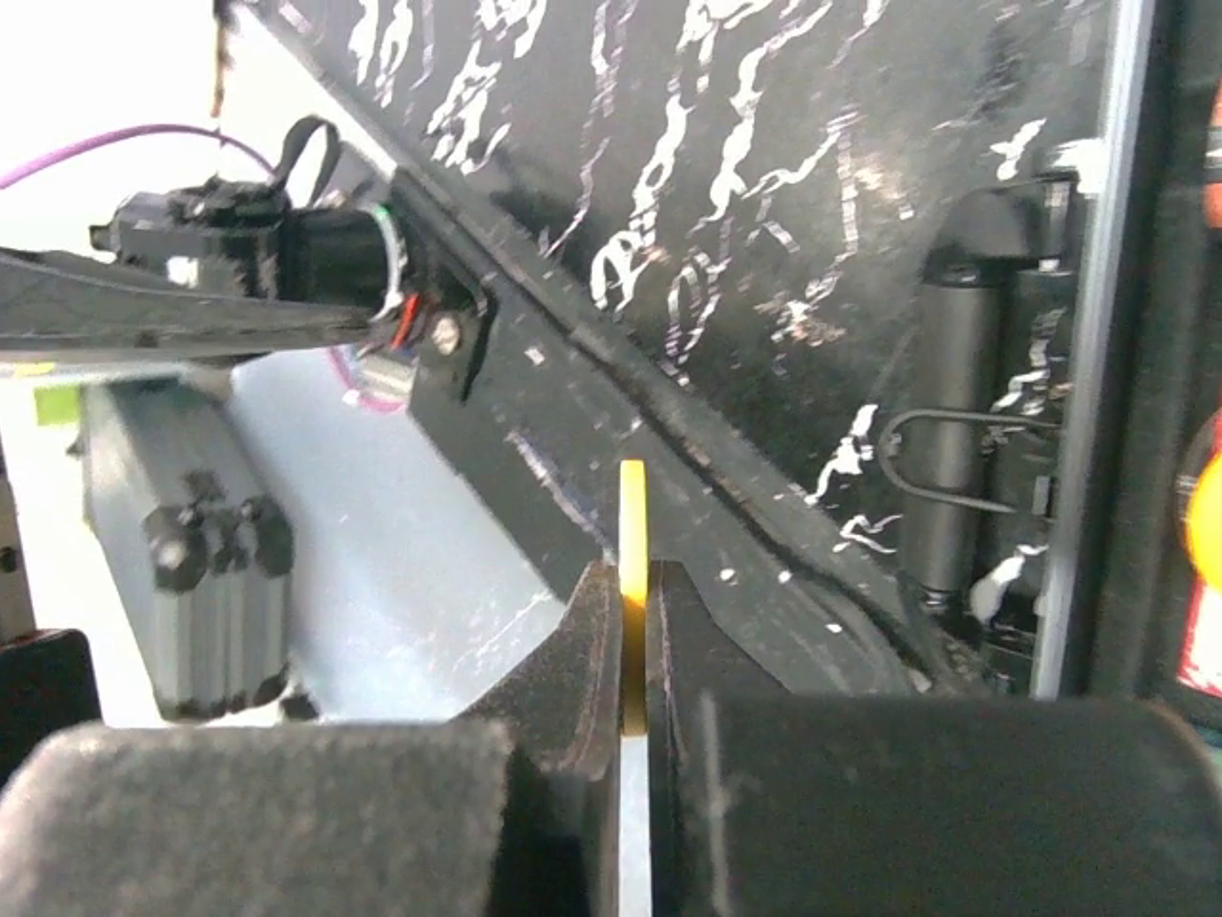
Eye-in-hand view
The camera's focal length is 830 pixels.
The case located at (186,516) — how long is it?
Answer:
12.3 inches
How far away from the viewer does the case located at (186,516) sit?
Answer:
25.0 inches
